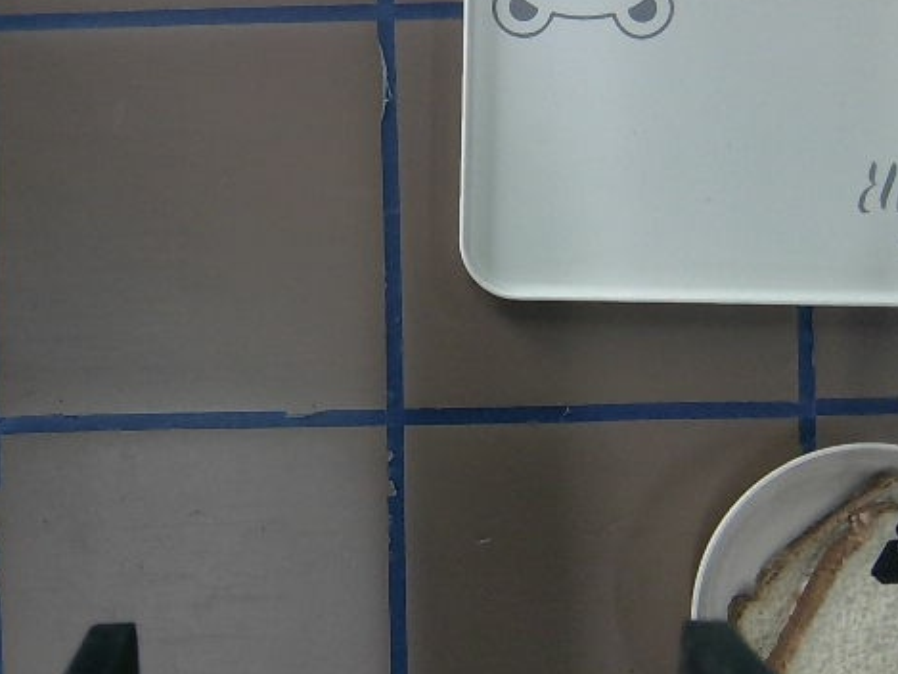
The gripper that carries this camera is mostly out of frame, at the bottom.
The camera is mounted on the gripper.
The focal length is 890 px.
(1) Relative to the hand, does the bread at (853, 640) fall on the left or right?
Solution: Right
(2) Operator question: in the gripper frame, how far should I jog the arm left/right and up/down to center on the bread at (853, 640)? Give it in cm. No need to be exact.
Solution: Right: 26 cm, down: 15 cm
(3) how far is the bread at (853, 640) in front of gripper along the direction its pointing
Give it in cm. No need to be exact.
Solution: About 30 cm
